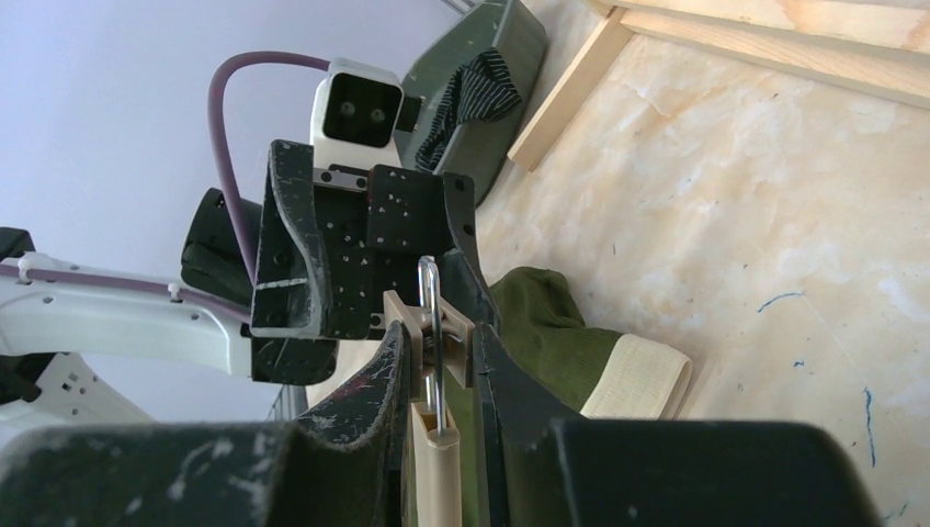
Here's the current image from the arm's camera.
Question: is the underwear @ column 548, row 331 left of the jaws
Answer: no

Question: If the gripper moves 5.7 inches in the direction it points, is it still short of the underwear @ column 548, row 331, or not?
Answer: no

Question: What's the distance between the gripper's fingertips and the clip @ column 438, row 317?
Answer: 0.3 inches

